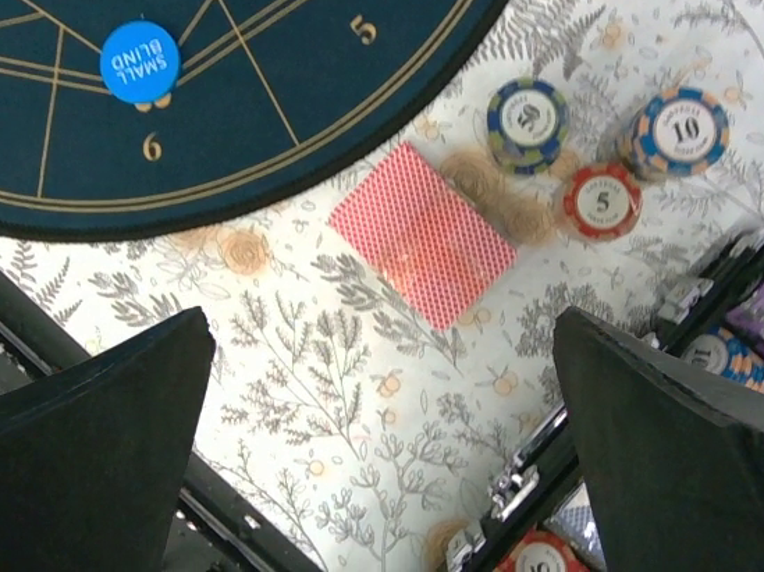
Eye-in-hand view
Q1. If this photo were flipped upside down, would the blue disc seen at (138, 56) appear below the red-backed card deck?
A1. yes

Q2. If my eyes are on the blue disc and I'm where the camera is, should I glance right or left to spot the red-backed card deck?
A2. right

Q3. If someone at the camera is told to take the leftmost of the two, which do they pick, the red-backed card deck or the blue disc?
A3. the blue disc

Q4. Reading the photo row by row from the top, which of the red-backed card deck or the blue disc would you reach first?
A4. the blue disc

